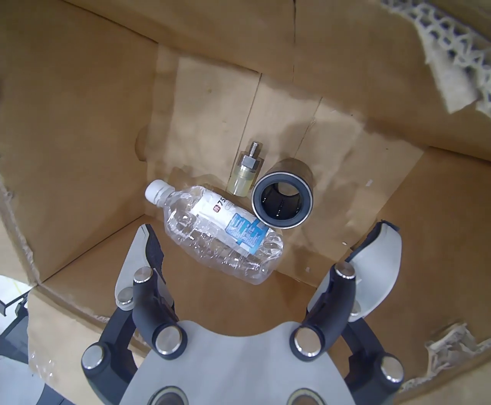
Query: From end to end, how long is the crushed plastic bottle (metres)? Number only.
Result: 0.185
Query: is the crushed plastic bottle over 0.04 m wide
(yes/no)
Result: Yes.
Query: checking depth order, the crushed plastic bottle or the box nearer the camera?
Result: box
